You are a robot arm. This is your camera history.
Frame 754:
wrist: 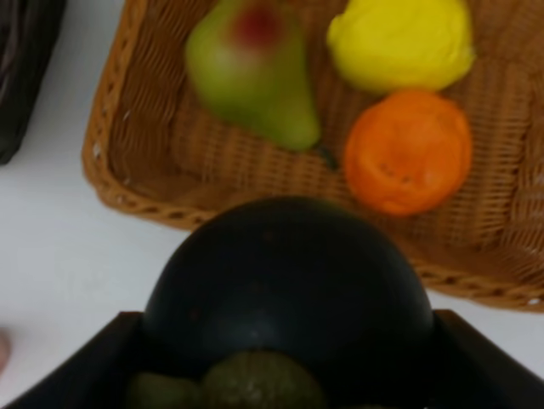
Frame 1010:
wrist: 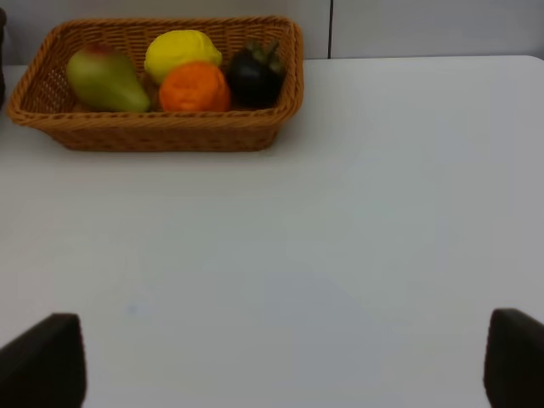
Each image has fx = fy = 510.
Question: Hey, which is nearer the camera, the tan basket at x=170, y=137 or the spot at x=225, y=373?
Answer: In the depth comparison of the tan basket at x=170, y=137 and the spot at x=225, y=373, the closer one is the spot at x=225, y=373.

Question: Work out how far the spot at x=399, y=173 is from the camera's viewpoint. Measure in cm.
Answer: The depth at the spot at x=399, y=173 is 51.6 cm.

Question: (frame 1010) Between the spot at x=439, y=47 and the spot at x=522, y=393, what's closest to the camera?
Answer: Comparing the spot at x=439, y=47 and the spot at x=522, y=393, the smaller distance from the camera belongs to the spot at x=522, y=393.

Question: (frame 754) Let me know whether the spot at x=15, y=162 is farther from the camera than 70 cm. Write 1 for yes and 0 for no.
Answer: 0

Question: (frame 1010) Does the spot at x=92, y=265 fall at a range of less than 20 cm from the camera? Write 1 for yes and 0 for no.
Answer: 0

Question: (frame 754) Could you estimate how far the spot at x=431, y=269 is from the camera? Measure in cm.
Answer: The camera sees the spot at x=431, y=269 at a depth of 28.0 cm.

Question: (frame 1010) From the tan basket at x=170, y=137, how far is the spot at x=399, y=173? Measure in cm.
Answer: The 3D distance between the tan basket at x=170, y=137 and the spot at x=399, y=173 comes to 23.4 cm.

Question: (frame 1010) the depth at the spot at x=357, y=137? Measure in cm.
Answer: From where the picture was taken, the spot at x=357, y=137 is about 55.8 cm away.

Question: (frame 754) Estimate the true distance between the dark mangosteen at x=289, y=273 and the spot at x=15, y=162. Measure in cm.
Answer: The spot at x=15, y=162 lies at a distance from the dark mangosteen at x=289, y=273 of about 31.3 cm.

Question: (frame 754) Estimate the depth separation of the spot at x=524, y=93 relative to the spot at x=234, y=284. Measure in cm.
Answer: Relative to the camera, the spot at x=524, y=93 is deeper than the spot at x=234, y=284 by 25.2 cm.

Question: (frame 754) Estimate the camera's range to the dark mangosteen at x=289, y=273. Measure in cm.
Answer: By my estimate, the dark mangosteen at x=289, y=273 is 9.9 cm from the camera.

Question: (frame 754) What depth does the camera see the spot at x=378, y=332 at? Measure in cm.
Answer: The spot at x=378, y=332 is at a depth of 9.8 cm.

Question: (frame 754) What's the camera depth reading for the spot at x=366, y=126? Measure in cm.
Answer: Seen from the camera, the spot at x=366, y=126 lies at a depth of 29.5 cm.

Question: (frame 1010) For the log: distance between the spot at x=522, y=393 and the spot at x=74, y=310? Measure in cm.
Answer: The Euclidean distance from the spot at x=522, y=393 to the spot at x=74, y=310 measures 38.4 cm.

